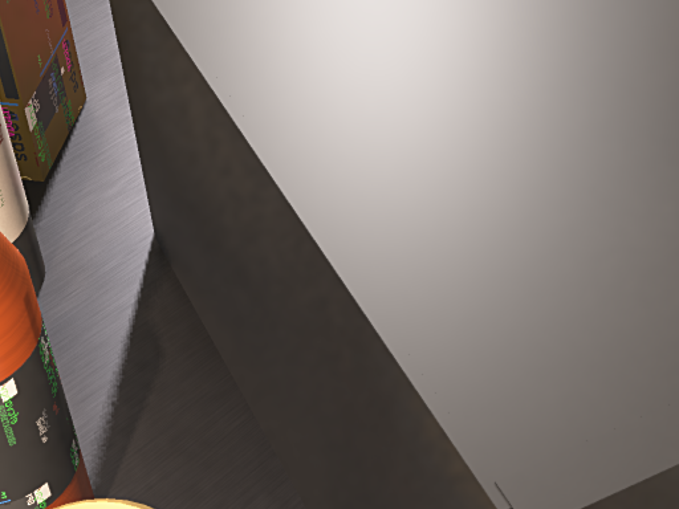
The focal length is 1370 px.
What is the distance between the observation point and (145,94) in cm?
59.1

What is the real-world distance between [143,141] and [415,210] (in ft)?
0.77

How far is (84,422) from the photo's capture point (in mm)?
610

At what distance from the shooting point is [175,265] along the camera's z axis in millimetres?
665

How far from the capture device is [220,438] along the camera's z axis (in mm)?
600

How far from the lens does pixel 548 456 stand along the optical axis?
35.7cm

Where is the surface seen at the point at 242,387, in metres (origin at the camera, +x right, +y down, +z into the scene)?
(-0.043, 0.059, 0.613)

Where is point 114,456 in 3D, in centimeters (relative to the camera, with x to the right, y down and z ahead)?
(-9.7, 8.7, 59.6)

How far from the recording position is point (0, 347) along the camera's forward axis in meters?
0.47

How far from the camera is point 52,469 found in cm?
52.2

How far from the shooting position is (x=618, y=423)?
364 millimetres

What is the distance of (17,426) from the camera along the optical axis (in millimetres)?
494

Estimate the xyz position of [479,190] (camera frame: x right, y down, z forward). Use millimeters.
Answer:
(44, -20, 433)
